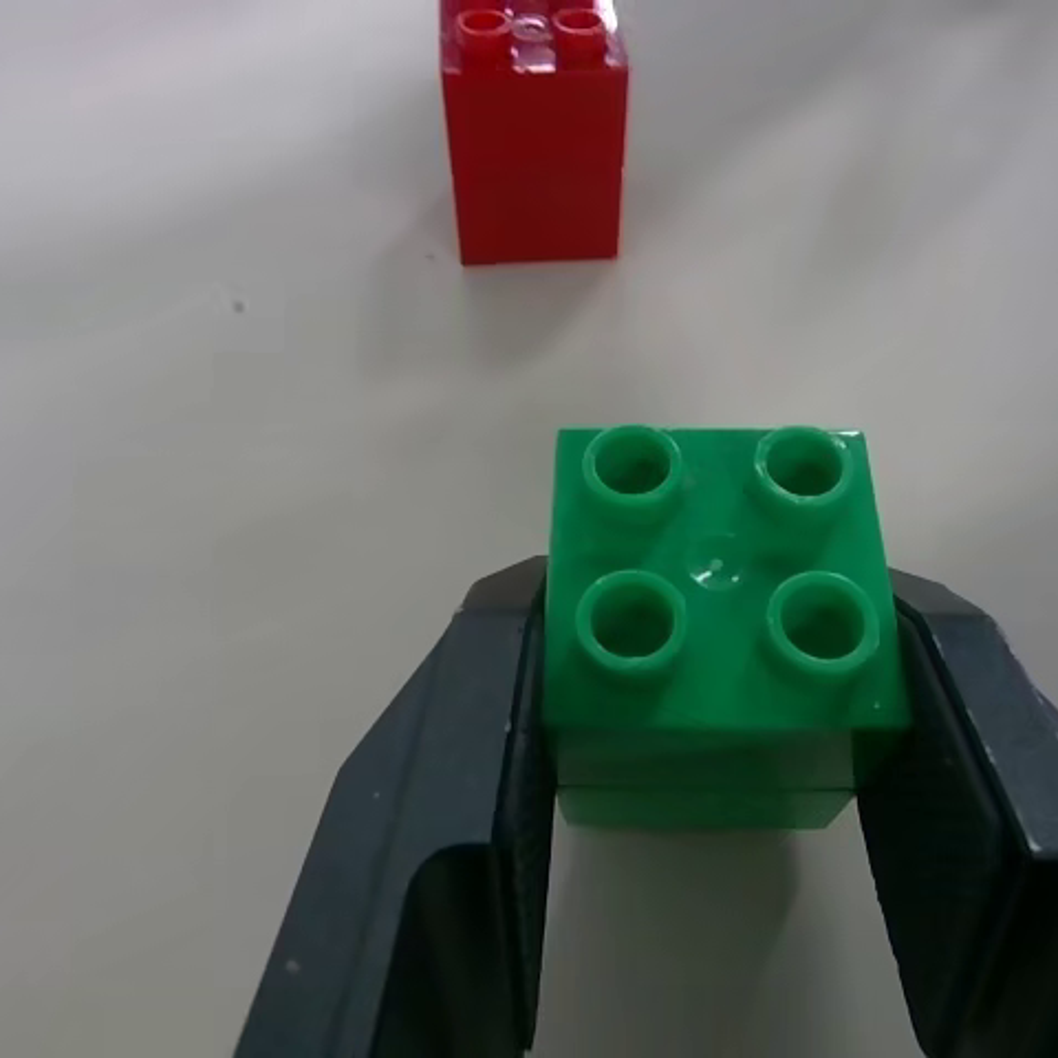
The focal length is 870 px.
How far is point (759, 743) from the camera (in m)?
0.072
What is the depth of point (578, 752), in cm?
7.5
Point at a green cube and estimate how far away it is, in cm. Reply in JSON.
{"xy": [728, 693], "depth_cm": 7.0}
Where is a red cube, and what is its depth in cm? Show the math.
Pixel: (532, 67)
Endpoints: (448, 132), (624, 132)
Apparent span = 624 - 448 = 176 px
Real span: about 2.9 cm
Depth = focal length * real span / apparent span = 870 * 2.9 / 176 = 14.3 cm
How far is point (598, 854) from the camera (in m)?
0.095
